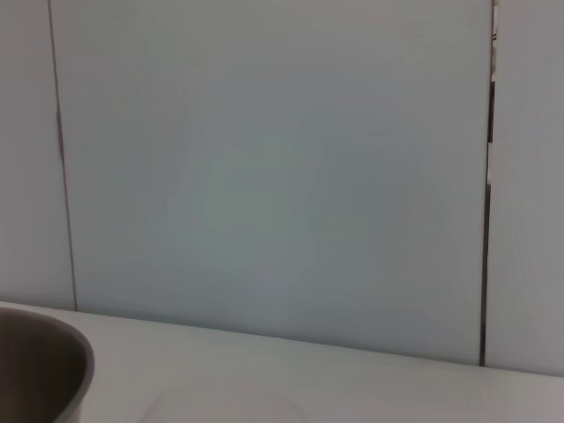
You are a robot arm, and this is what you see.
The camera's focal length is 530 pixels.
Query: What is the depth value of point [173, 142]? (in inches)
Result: 19.7 in
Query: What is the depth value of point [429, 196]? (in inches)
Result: 16.9 in
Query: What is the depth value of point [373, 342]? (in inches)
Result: 18.5 in
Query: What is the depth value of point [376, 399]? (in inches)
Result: 15.0 in
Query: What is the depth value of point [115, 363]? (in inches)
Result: 17.2 in
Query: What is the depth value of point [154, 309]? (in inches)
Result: 21.5 in
